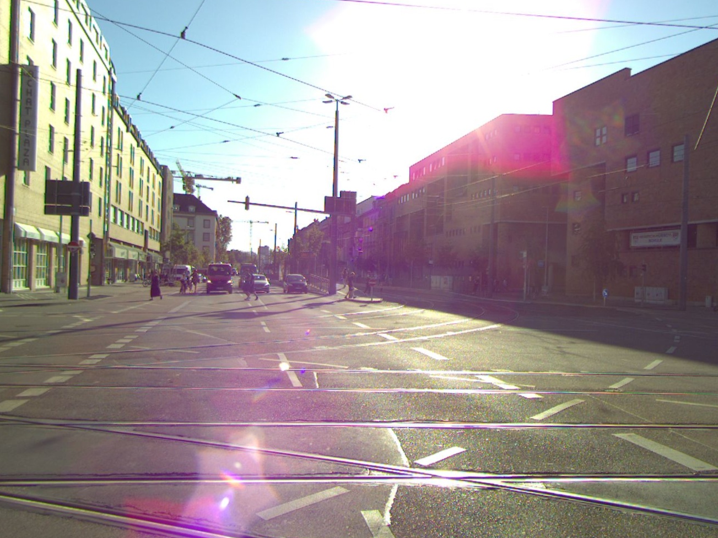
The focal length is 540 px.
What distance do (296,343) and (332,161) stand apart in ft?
100

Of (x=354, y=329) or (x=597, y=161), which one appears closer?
(x=354, y=329)

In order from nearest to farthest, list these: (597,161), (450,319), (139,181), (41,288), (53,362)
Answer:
(53,362), (450,319), (41,288), (597,161), (139,181)

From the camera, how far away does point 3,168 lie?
1142 inches

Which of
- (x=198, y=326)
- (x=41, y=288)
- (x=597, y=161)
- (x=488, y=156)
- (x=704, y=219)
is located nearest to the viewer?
(x=198, y=326)

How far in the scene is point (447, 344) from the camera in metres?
12.4

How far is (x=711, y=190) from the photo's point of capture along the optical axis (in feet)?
140

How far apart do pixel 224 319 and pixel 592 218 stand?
48859 mm

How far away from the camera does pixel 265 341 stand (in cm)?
1214

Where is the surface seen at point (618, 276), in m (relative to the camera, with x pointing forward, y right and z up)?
(51.61, 24.39, -0.65)

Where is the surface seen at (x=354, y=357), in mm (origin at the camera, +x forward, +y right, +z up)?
(10149, -99, -1591)

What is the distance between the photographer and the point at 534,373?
8.91 metres

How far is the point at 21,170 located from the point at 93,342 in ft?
77.7

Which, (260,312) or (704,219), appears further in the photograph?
(704,219)

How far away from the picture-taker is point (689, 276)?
146 ft

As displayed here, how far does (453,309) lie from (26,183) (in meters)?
26.2

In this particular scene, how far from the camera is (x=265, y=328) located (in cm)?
1486

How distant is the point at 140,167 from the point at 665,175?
63.4 metres

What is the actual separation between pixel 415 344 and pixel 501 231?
57898mm

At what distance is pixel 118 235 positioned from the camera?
197 feet

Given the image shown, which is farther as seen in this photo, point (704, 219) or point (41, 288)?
point (704, 219)

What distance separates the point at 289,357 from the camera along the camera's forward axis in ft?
32.2

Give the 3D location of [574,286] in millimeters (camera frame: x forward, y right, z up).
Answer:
(57542, 22579, -1721)
